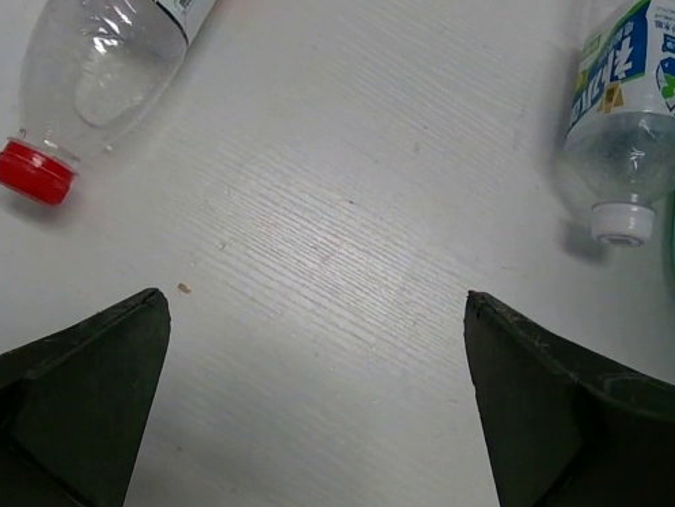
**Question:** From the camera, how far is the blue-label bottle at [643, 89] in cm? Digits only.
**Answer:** 27.3

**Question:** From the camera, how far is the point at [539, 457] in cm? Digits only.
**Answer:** 9.5

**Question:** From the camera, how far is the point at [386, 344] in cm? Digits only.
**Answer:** 29.1

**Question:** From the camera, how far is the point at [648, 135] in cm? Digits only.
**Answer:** 27.4

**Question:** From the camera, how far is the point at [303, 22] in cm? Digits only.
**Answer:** 30.9

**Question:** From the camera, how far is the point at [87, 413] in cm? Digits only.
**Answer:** 10.2

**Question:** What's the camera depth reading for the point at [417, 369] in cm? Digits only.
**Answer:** 29.3

